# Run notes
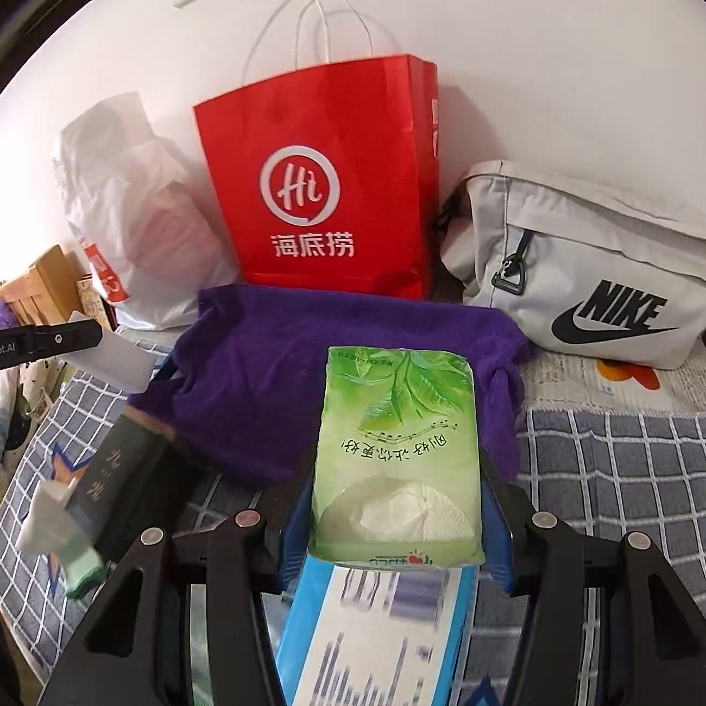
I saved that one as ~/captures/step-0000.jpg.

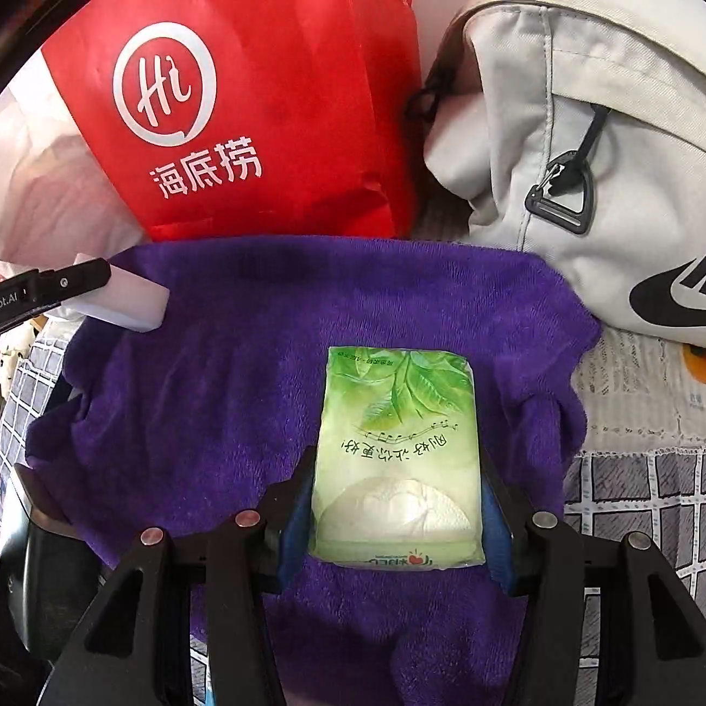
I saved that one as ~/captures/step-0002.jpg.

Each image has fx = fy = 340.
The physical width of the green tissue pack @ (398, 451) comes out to 4.8 cm.
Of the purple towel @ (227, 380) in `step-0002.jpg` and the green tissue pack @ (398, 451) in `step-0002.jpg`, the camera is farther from the purple towel.
